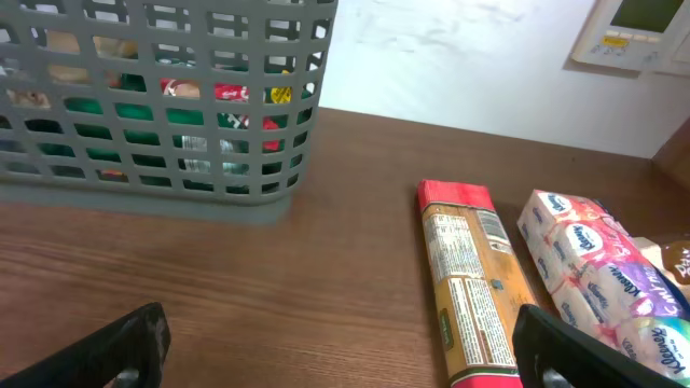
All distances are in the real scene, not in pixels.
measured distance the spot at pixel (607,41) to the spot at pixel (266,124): 21.1 inches
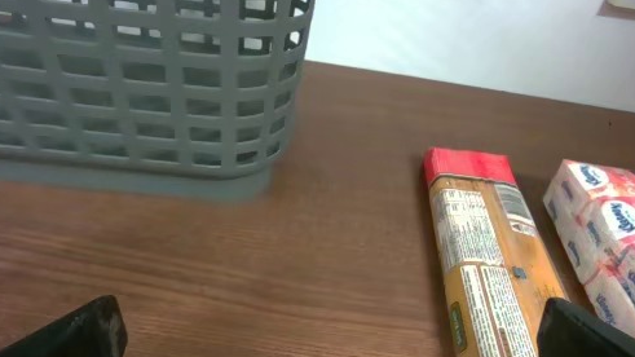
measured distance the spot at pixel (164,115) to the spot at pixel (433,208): 8.7 inches
